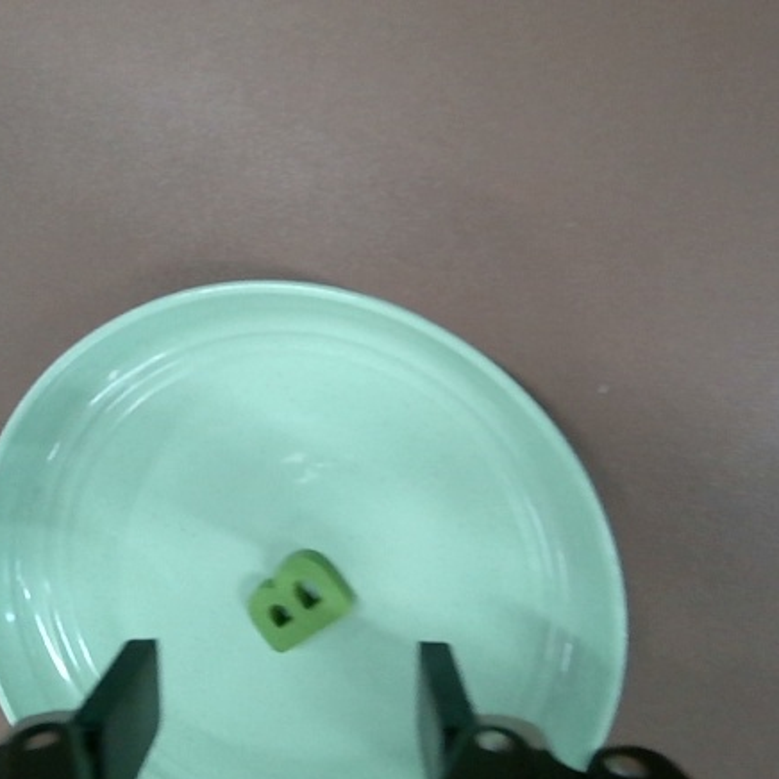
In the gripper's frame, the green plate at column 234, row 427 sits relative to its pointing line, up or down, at 6 centimetres up.
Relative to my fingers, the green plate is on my left.
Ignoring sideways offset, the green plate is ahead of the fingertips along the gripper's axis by 6 centimetres.
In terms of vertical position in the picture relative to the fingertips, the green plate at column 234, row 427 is further up.
